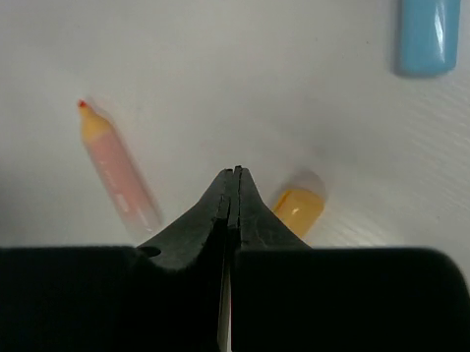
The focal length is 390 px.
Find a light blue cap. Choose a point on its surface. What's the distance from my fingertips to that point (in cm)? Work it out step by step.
Where the fingertips would meet: at (235, 177), depth: about 14.9 cm
Light blue cap: at (431, 1), depth: about 16.7 cm
Forward = object depth - fingertip depth = 16.7 - 14.9 = 1.8 cm
Right of the fingertips: about 8.4 cm
Down from the fingertips: about -7.4 cm
Distance = sqrt(forward^2 + right^2 + down^2) = sqrt(1.8^2 + 8.4^2 + (-7.4)^2) = 11.3 cm
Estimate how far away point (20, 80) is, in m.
0.299
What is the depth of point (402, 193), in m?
0.194
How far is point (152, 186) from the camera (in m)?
0.255
